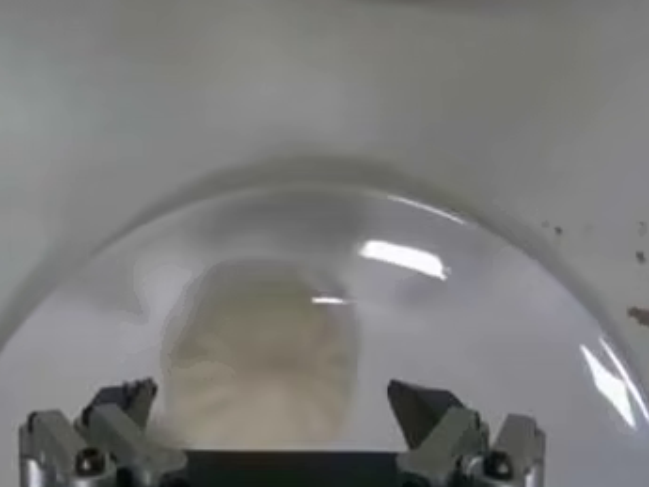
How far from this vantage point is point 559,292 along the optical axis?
292 mm

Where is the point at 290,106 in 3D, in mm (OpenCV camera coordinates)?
(-18, -69, 310)

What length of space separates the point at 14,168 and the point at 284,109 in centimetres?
13.4

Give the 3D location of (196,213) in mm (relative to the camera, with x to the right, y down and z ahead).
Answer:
(-56, -13, 262)

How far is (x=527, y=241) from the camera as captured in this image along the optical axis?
1.059ft

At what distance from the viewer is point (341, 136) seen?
12.30 inches

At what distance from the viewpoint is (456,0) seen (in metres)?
0.339

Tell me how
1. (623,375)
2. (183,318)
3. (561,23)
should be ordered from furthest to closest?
(561,23) → (623,375) → (183,318)

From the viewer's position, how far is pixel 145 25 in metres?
0.301

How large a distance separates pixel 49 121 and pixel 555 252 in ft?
0.847

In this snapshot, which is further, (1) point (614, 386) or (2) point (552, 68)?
(2) point (552, 68)

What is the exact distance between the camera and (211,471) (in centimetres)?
15.6

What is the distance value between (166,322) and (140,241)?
0.037 m

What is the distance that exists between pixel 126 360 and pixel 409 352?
5.04 inches

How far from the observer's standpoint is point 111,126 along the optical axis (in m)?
0.289

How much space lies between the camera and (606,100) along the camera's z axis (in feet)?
1.136

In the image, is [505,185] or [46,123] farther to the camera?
[505,185]

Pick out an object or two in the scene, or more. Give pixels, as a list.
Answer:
- plate bun (262, 356)
